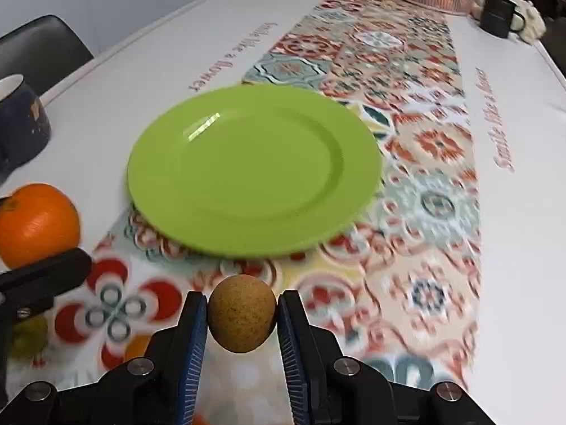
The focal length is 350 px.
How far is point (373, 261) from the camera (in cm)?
23.6
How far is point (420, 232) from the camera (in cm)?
24.9
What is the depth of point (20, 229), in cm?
11.2
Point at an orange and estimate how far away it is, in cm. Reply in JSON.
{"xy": [38, 222], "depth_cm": 11.6}
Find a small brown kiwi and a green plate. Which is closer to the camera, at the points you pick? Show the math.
Small brown kiwi: at (241, 301), depth ~ 11.3 cm
Green plate: at (260, 169), depth ~ 30.1 cm
Comparison: 11.3 < 30.1
Closer to the camera: small brown kiwi
